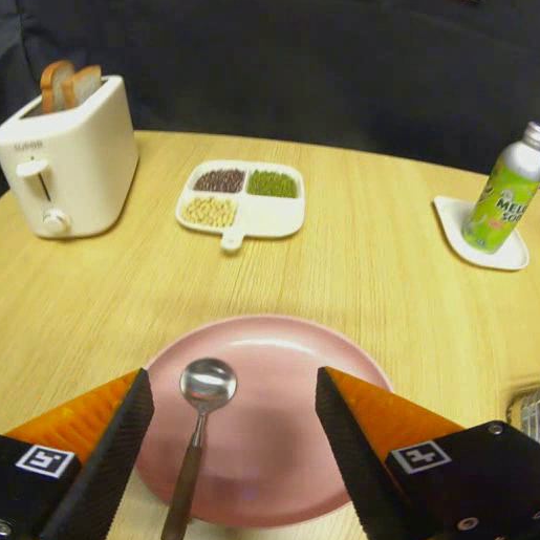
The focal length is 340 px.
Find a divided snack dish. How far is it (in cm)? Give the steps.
Pixel: (228, 211)
Edges: (178, 201), (303, 211)
Span in pixels = sqrt((303 - 178)^2 + (211 - 201)^2) = 125 px
True span ≈ 15.9 cm
Distance = focal length * true span / span in pixels = 340 * 15.9 / 125 = 43.2 cm
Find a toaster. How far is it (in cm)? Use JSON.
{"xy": [64, 151], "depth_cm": 31.3}
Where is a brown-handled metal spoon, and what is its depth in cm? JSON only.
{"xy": [209, 382], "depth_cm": 24.1}
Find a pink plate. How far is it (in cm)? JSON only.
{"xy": [270, 478], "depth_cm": 18.5}
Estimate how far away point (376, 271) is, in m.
0.351
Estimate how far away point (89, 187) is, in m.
0.355
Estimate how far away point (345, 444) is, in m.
0.094
